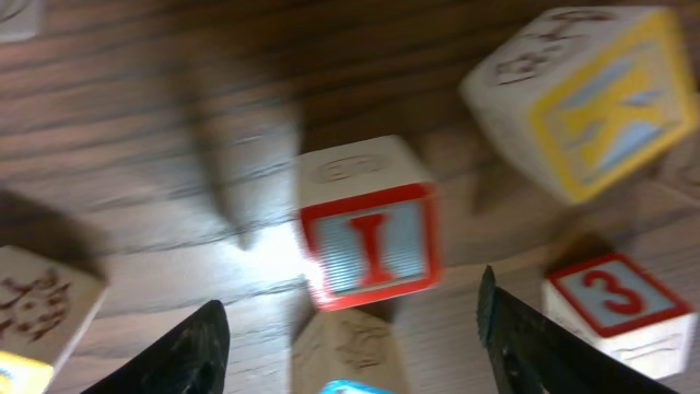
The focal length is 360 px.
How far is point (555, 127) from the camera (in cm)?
7.1
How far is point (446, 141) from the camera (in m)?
0.103
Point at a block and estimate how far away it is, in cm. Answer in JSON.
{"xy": [365, 186], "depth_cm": 7.6}
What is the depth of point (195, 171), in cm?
9.8
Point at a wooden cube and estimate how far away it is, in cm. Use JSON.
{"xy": [346, 359], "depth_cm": 10.6}
